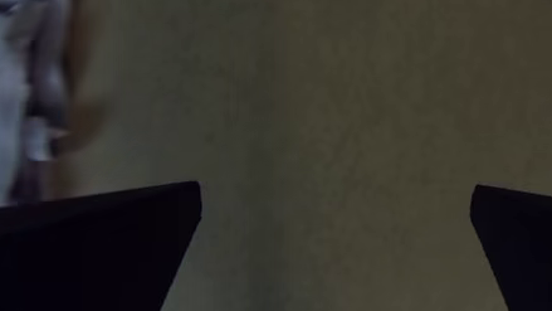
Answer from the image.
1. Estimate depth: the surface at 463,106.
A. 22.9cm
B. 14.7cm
A
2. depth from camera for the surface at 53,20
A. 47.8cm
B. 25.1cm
B
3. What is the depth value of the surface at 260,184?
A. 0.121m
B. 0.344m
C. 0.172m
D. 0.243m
D
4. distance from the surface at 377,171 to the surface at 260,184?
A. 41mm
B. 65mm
B
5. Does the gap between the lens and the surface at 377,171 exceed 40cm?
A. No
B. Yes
A
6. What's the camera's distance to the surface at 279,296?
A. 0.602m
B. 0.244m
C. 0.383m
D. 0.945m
B
